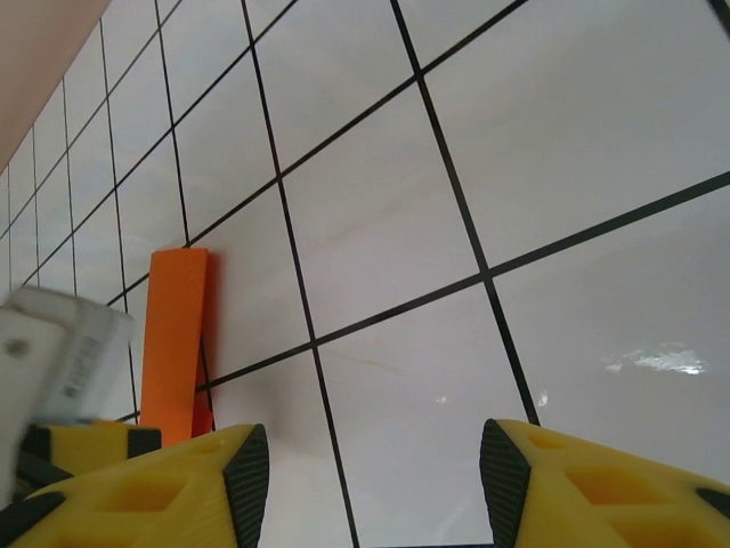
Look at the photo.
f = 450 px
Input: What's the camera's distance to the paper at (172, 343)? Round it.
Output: About 31 cm from the camera.
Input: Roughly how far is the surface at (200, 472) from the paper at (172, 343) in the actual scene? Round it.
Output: 26 cm
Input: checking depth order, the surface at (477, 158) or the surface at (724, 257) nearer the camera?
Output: Looks like the surface at (724, 257).
